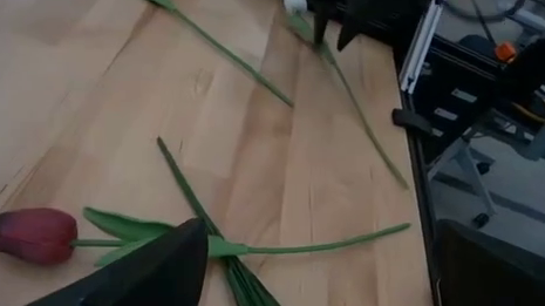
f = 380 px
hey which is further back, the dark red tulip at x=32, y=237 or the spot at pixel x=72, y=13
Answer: the spot at pixel x=72, y=13
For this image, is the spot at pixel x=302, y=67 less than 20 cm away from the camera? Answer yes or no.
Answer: no
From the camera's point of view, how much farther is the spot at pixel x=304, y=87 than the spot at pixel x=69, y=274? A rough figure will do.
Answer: roughly 22 cm
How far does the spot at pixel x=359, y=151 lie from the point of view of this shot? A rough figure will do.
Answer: roughly 42 cm
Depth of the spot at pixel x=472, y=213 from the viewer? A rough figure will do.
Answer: roughly 189 cm
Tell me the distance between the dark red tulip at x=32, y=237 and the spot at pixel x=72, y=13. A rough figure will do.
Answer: roughly 27 cm
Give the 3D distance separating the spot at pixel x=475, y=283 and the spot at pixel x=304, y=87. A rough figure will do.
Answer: roughly 39 cm
